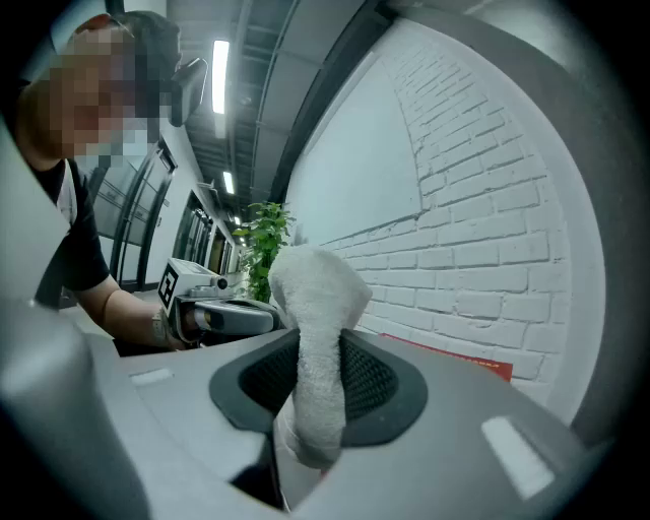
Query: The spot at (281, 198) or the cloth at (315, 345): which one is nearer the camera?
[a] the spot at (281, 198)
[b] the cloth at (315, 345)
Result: b
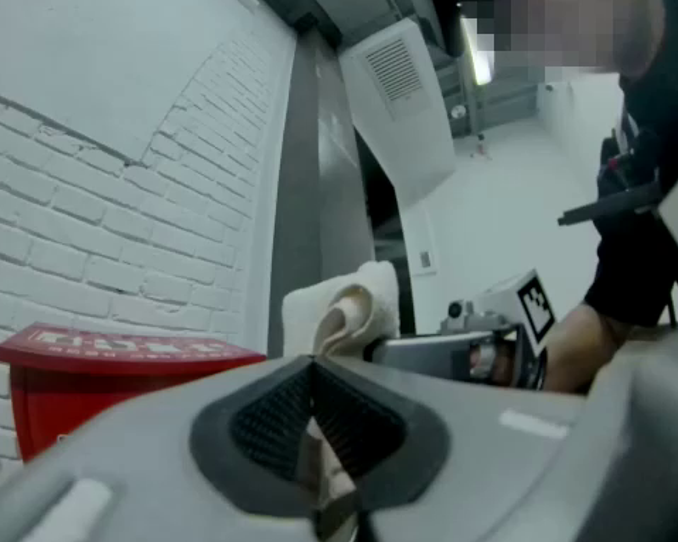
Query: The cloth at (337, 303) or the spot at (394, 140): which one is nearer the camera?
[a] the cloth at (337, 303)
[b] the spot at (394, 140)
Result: a
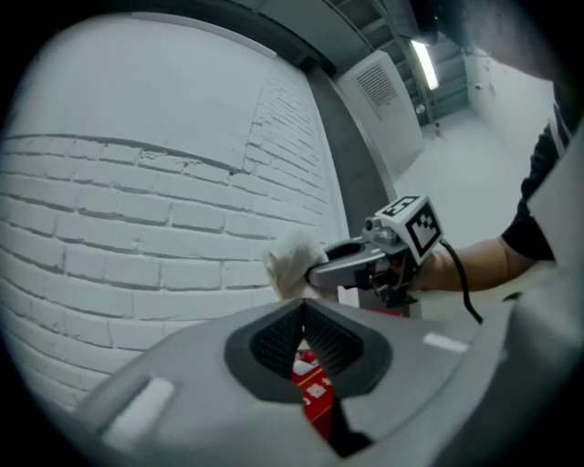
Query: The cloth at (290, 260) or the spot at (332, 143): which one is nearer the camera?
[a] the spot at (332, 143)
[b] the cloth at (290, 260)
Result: b
